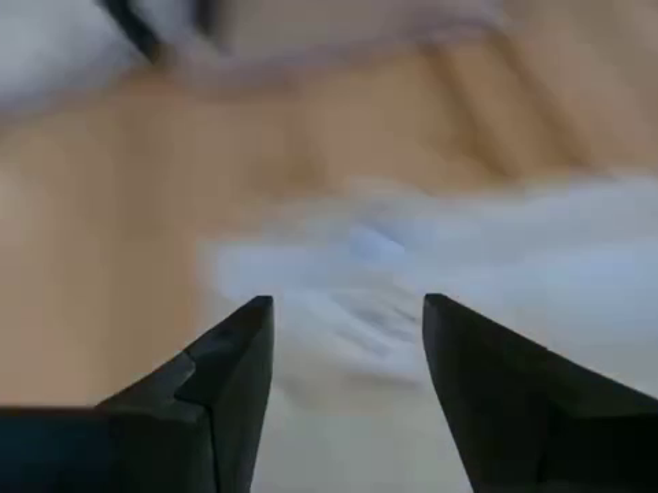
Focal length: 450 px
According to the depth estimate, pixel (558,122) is 11.4 inches from the camera.
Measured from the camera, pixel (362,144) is 11.2 inches away.
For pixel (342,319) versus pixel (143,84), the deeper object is pixel (143,84).
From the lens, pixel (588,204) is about 10.3 inches away.
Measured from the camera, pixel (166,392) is 2.4 inches away.
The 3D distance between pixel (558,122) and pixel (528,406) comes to 10.6 inches.
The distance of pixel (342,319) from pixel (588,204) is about 6.2 inches.
